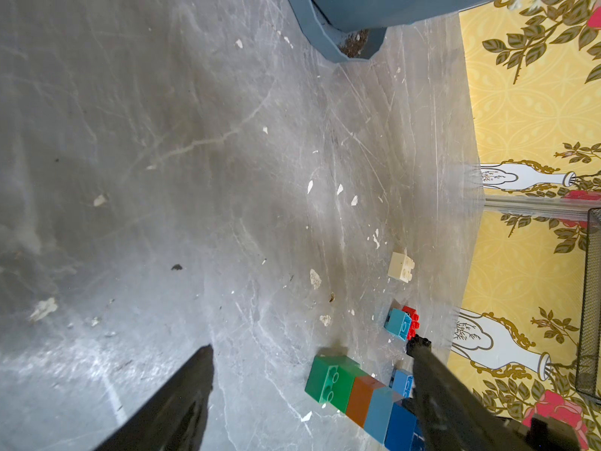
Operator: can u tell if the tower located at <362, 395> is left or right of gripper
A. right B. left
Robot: A
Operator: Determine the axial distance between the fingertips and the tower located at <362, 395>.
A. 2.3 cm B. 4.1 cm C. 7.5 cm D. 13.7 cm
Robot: C
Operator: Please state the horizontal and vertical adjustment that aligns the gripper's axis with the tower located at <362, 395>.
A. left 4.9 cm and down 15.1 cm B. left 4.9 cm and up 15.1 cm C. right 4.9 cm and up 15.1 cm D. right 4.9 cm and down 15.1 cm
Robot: D
